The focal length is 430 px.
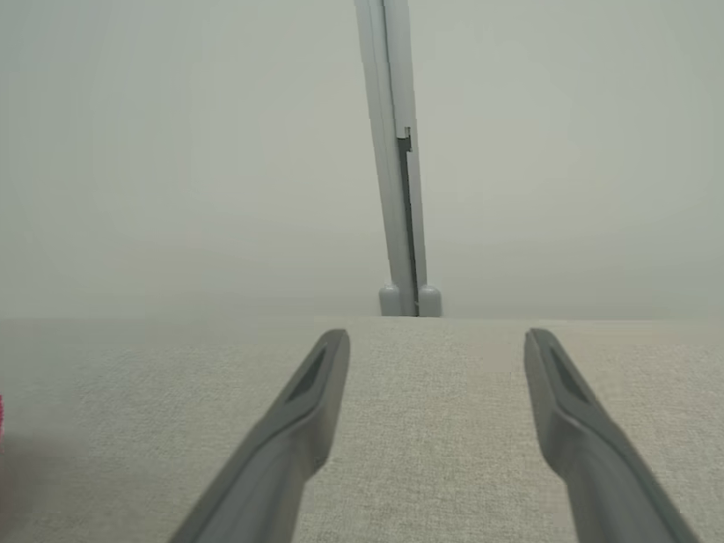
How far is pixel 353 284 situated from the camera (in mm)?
801

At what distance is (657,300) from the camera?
64.9cm

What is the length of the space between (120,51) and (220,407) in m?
0.625

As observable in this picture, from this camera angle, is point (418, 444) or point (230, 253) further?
point (230, 253)

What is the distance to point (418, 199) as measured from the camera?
0.695m

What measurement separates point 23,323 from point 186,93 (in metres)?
0.392

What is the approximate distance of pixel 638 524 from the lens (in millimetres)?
54

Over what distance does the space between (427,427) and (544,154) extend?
18.65 inches

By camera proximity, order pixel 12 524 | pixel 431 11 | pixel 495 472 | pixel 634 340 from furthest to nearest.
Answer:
pixel 431 11
pixel 634 340
pixel 12 524
pixel 495 472

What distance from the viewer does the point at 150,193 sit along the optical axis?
0.823 meters

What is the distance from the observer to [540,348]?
9.0cm

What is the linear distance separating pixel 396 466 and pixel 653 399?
0.192 m

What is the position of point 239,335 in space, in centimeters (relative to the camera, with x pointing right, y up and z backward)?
(-12.0, -6.5, -45.0)

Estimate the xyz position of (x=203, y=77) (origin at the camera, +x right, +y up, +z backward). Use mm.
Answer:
(-233, 287, -705)

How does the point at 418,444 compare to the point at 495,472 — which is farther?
the point at 418,444

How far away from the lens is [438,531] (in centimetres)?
21.9

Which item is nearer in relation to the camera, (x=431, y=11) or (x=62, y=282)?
(x=431, y=11)

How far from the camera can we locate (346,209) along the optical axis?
0.739 metres

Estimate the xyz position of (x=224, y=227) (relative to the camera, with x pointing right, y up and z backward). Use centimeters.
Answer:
(-23.9, 7.5, -81.6)

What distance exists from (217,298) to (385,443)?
27.02 inches

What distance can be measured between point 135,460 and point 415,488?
19.1 centimetres

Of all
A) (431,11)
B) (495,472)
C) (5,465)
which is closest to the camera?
(495,472)

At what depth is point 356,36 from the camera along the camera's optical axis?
0.620 m
